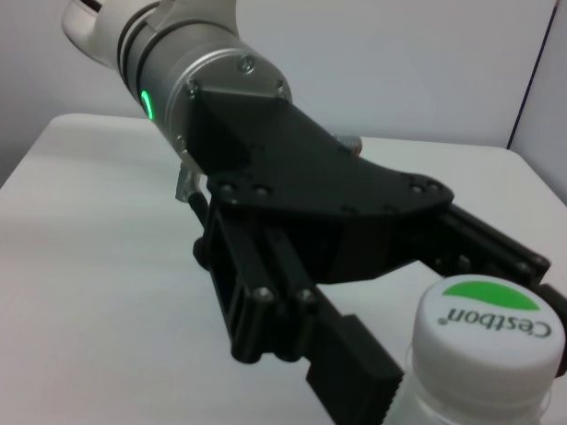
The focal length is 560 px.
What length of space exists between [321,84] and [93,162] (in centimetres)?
28.8

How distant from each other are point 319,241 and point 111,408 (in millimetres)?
218

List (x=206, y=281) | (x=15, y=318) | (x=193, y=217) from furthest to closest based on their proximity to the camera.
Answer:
(x=193, y=217) > (x=206, y=281) > (x=15, y=318)

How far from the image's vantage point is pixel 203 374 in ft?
1.17

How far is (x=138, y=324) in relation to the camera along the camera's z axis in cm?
38.8

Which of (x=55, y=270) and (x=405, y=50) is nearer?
(x=55, y=270)

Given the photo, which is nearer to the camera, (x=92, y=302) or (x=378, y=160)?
(x=92, y=302)

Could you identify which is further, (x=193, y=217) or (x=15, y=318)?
(x=193, y=217)

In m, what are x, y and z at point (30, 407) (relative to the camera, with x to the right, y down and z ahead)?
(-0.145, 0.112, 0.324)

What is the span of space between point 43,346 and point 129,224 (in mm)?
146

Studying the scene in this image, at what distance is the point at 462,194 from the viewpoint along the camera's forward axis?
1.966ft

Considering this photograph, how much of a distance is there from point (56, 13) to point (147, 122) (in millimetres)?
150

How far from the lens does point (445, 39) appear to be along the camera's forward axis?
671 millimetres

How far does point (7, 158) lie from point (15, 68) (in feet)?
0.40

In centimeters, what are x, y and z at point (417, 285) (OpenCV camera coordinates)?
(11.0, 6.0, 45.8)

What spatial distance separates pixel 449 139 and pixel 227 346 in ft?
1.60

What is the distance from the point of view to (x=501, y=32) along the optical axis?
671 mm

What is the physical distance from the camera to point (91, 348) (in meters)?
0.37

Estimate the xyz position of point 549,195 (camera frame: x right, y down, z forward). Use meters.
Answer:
(0.293, -0.018, 0.618)

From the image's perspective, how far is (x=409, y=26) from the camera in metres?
0.66

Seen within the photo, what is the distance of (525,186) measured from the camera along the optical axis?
0.63 m

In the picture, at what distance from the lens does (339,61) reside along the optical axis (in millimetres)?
677

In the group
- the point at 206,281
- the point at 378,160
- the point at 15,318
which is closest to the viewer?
the point at 15,318
